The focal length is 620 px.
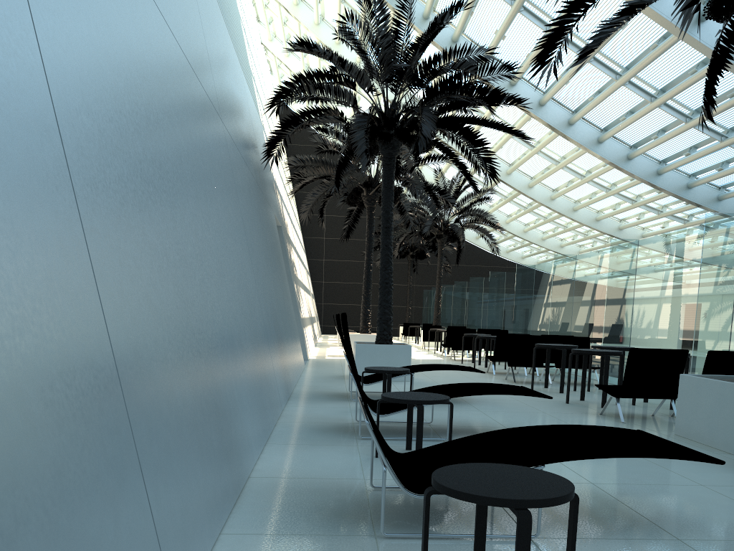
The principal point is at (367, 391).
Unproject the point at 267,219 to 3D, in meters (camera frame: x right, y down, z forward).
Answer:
(-1.73, -3.01, 10.88)

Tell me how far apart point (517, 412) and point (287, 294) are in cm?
607

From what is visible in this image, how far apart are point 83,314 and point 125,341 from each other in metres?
0.35

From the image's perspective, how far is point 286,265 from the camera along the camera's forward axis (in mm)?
15117

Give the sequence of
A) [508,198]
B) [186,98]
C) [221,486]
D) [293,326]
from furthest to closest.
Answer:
1. [508,198]
2. [293,326]
3. [186,98]
4. [221,486]

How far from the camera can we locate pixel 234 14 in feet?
41.8

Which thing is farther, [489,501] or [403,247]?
[403,247]

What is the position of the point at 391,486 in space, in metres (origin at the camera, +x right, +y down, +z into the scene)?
(0.16, 0.64, 4.24)

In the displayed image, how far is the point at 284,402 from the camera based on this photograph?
25.2 ft

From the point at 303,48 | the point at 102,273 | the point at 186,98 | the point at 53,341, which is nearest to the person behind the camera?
the point at 53,341

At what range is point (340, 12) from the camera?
65.4 ft

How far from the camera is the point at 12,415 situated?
1.46 meters

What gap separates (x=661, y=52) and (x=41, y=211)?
1399cm

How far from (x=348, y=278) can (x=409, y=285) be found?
14.7 ft

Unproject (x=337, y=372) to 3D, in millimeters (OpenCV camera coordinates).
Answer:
(-578, -382, 12450)

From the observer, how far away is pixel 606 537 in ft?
11.1

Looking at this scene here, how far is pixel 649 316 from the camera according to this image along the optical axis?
1062 cm

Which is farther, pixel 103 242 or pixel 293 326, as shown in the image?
pixel 293 326

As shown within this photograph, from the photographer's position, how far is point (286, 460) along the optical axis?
4860 mm

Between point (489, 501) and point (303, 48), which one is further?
point (303, 48)

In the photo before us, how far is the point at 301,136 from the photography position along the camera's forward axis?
34.6 metres

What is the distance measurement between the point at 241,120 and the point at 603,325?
277 inches

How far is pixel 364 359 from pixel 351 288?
997 inches
